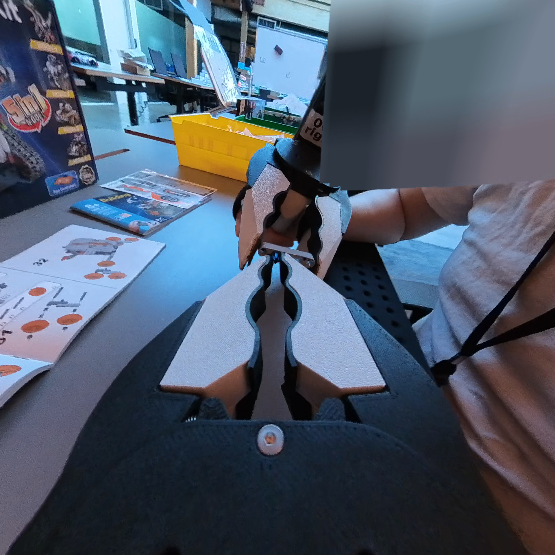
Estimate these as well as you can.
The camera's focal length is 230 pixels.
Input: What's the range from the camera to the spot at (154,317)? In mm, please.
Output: The spot at (154,317) sits about 226 millimeters away.
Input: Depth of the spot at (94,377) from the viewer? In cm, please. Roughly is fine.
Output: About 17 centimeters.
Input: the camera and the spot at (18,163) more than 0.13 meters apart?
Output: yep
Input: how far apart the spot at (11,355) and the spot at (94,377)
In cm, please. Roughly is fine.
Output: I'd say 6 centimeters.
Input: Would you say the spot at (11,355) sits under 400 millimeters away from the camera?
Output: yep
